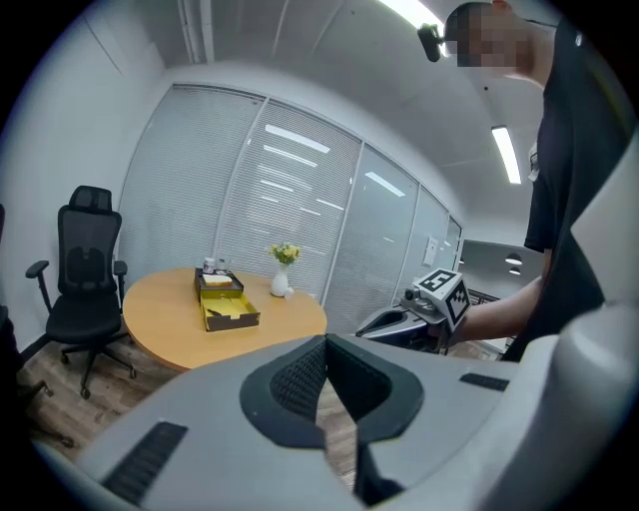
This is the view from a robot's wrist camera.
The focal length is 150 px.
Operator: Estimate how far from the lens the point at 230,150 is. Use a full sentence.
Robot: The camera sees the point at 230,150 at a depth of 1023 millimeters.
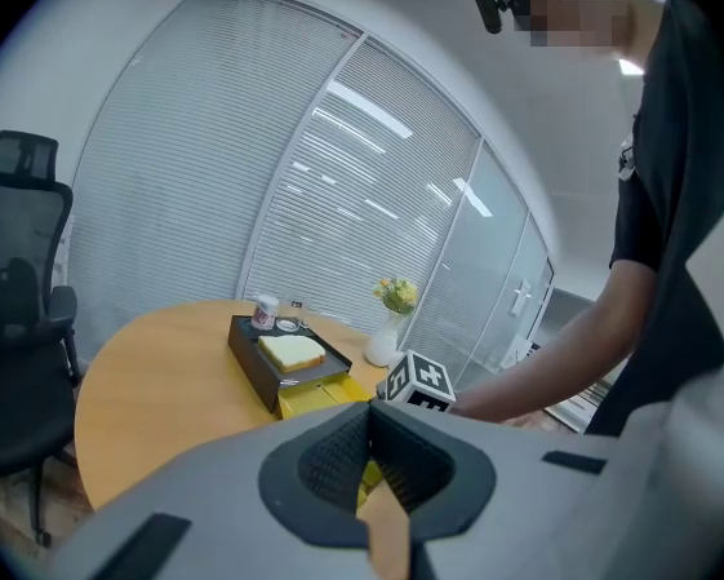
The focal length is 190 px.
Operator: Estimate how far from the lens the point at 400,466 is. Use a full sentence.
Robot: The camera sees the point at 400,466 at a depth of 68 millimeters.
